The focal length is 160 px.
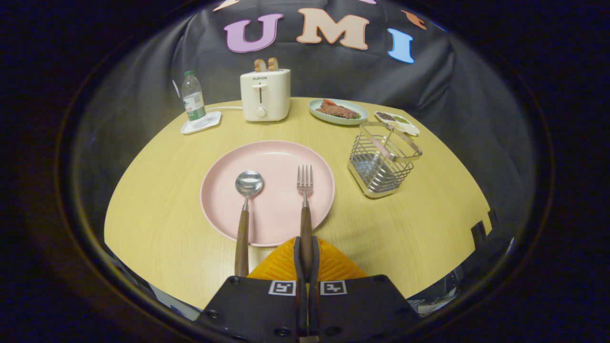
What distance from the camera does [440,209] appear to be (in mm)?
231

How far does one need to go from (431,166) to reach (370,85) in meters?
0.594

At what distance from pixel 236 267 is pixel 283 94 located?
0.418m

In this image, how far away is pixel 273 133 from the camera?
366mm

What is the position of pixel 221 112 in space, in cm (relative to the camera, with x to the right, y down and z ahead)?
(-31.6, -27.3, 45.9)

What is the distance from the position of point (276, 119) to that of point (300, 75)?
45.3cm

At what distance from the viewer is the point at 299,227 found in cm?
19.2

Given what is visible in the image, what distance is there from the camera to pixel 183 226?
6.85 inches

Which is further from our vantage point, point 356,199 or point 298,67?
point 298,67

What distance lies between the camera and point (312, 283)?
70 millimetres

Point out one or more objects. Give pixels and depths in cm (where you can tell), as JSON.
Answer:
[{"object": "spoon", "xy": [246, 200], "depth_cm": 19.7}, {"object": "pink plate", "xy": [276, 157], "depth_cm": 28.5}, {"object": "water bottle", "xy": [193, 101]}, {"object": "small dish", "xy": [398, 119], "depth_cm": 51.6}, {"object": "fork", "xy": [305, 200]}, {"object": "wire cutlery holder", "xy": [383, 159]}]

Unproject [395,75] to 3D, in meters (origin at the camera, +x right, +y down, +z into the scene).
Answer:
(0.465, -0.628, 0.559)

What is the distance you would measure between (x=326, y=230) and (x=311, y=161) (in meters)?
0.134

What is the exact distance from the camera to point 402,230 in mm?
201

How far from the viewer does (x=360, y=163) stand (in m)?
0.254

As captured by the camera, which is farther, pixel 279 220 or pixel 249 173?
pixel 249 173

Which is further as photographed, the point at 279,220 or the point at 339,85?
the point at 339,85

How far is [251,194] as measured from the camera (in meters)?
0.218
